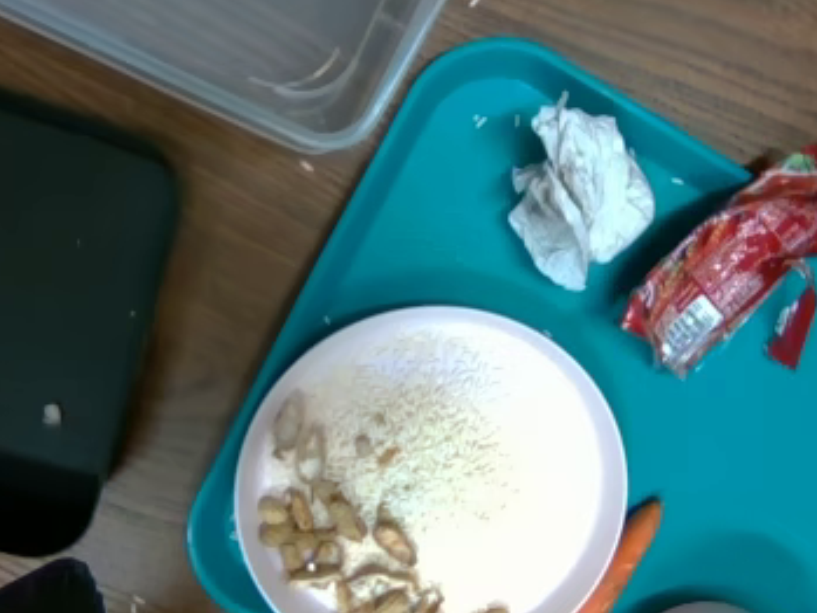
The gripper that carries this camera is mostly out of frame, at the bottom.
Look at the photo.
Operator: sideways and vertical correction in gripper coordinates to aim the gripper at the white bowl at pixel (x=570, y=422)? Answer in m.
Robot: Right by 0.051 metres, then down by 0.130 metres
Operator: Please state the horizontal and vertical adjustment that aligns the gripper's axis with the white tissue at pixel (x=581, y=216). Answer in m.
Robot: Right by 0.050 metres, then down by 0.027 metres
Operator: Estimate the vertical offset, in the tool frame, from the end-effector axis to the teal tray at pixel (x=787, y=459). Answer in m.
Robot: Down by 0.164 metres
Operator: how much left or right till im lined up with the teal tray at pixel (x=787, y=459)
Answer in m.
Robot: Right by 0.170 metres
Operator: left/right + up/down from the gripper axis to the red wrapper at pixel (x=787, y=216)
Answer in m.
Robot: Right by 0.150 metres, then down by 0.034 metres
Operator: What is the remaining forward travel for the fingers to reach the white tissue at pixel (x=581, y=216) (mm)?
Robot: 246 millimetres
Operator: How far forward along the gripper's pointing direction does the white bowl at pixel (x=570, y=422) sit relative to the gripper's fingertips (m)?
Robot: 0.244 metres
